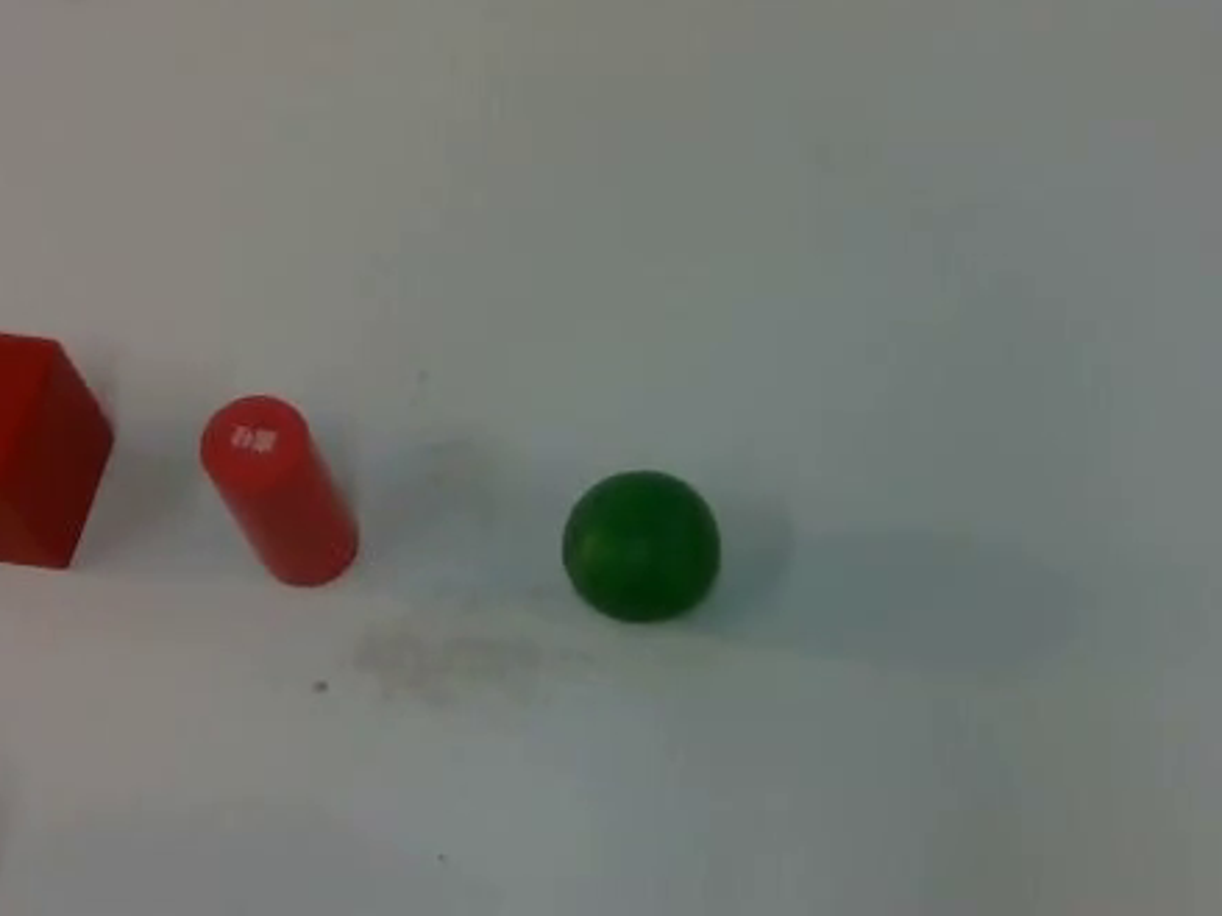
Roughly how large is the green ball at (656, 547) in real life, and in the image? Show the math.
Physical size ≈ 4.3 cm
Edge pixels: (563, 547), (719, 547)
Size in the image = 719 − 563 = 156 px
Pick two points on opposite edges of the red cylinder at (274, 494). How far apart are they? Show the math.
Physical size ≈ 2.7 cm
Edge pixels: (234, 515), (326, 469)
Size in the image = √((326 − 234)² + (515 − 469)²) = 103 px
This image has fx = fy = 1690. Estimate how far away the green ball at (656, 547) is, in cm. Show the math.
Depth = focal length × physical size ÷ size in the image = 1690 × 4.3 ÷ 156 = 46.6 cm
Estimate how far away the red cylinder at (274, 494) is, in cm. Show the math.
Depth = focal length × physical size ÷ size in the image = 1690 × 2.7 ÷ 103 = 44.3 cm
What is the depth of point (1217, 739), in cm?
47.6
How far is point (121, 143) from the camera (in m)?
0.573
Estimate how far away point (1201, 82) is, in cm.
57.9
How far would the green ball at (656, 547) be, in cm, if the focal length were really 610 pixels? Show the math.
Depth = focal length × physical size ÷ size in the image = 610 × 4.3 ÷ 156 = 16.8 cm
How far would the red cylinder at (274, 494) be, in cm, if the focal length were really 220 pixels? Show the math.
Depth = focal length × physical size ÷ size in the image = 220 × 2.7 ÷ 103 = 5.8 cm
